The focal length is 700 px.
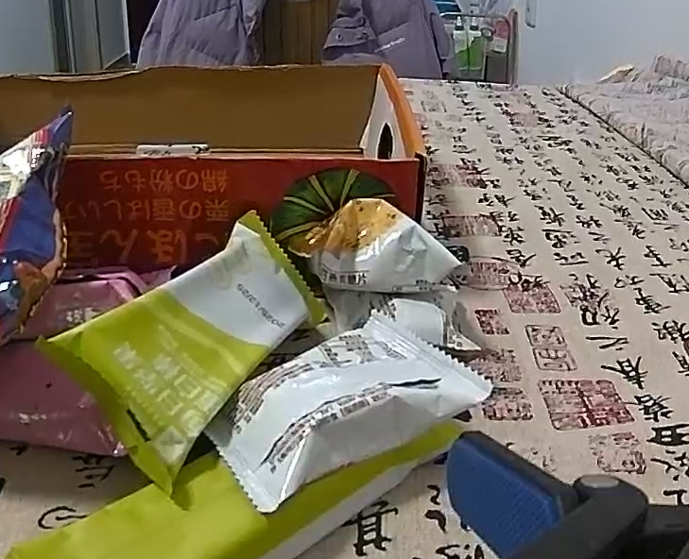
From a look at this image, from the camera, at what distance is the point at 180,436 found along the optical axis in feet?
0.634

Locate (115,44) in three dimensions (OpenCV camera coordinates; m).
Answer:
(-1.522, -1.616, 4.438)

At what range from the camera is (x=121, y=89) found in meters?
0.505

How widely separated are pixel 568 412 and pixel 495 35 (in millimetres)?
2015

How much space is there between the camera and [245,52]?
1.258 metres

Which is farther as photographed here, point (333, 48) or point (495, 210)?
point (333, 48)

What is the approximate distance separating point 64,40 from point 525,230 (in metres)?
3.730

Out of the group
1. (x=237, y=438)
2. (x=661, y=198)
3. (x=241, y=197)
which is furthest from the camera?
(x=661, y=198)

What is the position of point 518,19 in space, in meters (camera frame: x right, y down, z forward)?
(0.556, -0.785, 2.018)

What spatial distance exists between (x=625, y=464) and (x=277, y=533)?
129mm

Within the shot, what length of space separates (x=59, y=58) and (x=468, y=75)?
2.485m

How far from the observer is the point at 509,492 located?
0.361ft

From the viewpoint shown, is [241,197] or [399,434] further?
[241,197]

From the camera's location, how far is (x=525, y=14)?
1.952 metres

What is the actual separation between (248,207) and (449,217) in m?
0.160

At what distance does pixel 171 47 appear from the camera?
4.136 ft

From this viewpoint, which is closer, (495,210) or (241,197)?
(241,197)

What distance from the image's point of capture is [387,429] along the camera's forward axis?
207mm

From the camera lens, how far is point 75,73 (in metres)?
3.726

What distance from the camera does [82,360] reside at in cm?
18.4

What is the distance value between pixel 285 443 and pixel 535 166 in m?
0.398

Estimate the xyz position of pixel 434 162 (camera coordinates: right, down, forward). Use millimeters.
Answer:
(69, -87, 525)

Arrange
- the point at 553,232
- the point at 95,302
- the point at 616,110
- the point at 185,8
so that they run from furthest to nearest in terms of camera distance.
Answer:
the point at 185,8
the point at 616,110
the point at 553,232
the point at 95,302
